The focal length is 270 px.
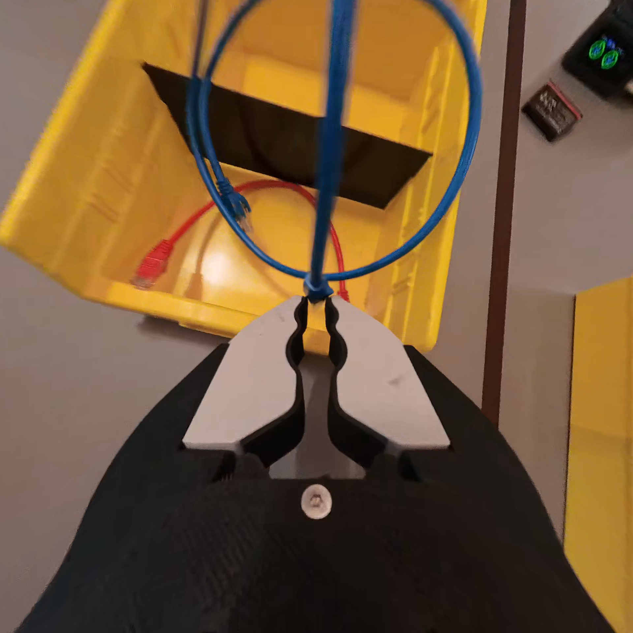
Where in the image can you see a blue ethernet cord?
(328, 143)

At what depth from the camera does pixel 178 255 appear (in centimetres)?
22.6

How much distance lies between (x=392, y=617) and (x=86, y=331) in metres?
0.264

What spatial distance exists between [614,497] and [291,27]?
0.467 meters

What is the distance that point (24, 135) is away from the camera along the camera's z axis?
231 millimetres

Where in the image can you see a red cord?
(161, 255)

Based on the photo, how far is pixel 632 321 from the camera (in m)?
0.213

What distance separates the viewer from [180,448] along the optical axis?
0.063 metres

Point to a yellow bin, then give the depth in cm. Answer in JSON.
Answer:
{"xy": [113, 171], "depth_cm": 16.0}

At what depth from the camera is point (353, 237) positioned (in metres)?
0.244

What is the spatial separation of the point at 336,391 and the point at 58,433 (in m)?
0.243

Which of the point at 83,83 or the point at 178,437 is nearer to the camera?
the point at 178,437

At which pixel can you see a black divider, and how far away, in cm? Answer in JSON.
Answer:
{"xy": [291, 143], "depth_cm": 20.1}

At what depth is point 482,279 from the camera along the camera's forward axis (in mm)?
260

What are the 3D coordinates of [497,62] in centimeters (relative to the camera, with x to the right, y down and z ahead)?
(20.7, -29.0, 30.4)

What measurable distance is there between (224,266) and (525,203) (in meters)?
0.316

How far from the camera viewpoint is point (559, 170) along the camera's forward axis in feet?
0.967

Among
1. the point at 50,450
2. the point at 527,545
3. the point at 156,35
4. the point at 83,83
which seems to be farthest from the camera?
the point at 50,450

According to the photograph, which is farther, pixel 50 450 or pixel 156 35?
pixel 50 450

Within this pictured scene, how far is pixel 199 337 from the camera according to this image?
0.727 feet

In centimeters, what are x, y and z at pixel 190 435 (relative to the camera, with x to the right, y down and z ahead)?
(-3.1, 2.9, 6.5)
